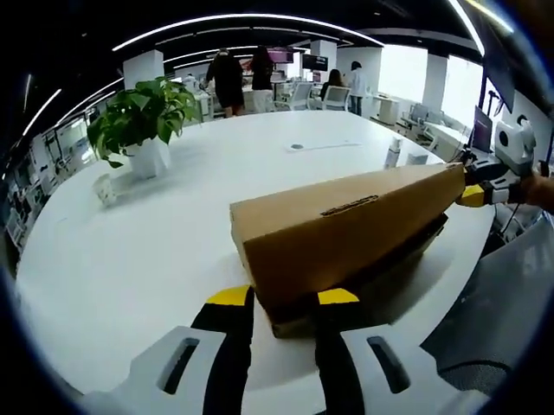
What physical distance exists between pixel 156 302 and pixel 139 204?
11.21 inches

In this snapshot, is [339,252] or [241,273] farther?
[241,273]

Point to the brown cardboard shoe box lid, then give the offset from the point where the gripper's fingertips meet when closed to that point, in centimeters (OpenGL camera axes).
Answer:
[346, 228], offset (3.5, 3.9, 3.5)

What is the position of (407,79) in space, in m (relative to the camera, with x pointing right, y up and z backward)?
(3.489, 3.570, -3.300)

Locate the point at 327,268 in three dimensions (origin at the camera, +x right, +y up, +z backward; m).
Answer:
(0.023, -0.033, -0.090)

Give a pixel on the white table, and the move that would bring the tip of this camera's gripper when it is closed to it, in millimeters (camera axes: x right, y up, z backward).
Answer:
[130,251], offset (-297, -39, -131)

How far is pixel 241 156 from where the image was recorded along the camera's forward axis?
53.4 centimetres

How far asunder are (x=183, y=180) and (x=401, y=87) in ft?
19.241

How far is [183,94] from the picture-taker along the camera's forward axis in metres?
0.424

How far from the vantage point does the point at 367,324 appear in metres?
0.058

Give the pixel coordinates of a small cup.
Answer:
(104,188)

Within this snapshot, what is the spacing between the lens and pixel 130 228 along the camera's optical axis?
0.298 metres

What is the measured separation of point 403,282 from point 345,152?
1.488 ft

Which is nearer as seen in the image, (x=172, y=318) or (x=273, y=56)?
(x=172, y=318)

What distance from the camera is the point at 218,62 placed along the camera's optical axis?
1.902m

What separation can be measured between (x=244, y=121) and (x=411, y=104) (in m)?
5.087

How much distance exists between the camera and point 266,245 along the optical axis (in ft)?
0.255

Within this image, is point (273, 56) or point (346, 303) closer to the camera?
point (346, 303)

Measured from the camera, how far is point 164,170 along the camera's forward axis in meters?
0.485

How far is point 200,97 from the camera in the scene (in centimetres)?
255.9

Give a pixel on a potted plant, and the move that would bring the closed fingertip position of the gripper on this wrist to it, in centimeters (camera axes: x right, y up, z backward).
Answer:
[138, 130], offset (-36.0, 24.0, -19.7)
